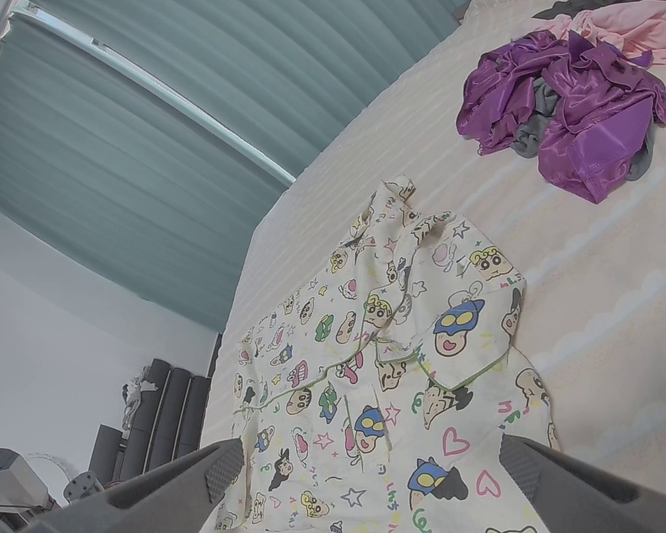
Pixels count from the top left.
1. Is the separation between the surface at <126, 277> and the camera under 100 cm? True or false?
False
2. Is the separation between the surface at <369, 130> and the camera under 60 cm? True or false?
False
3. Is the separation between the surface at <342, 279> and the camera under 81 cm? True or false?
True
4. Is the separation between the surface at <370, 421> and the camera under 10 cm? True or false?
False
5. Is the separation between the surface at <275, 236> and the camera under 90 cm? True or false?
False
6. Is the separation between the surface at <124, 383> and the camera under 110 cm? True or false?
False
